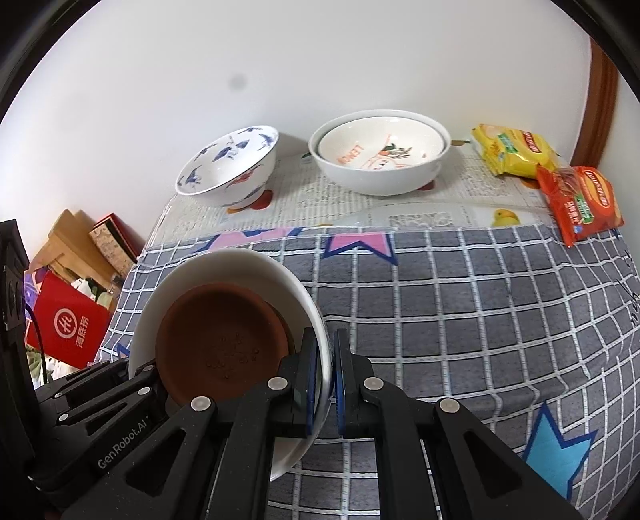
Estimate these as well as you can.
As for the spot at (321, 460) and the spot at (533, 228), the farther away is the spot at (533, 228).
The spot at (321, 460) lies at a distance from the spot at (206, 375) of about 13.4 centimetres.
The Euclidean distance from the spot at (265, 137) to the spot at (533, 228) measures 42.4 centimetres.
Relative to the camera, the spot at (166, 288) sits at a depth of 12.6 centimetres.
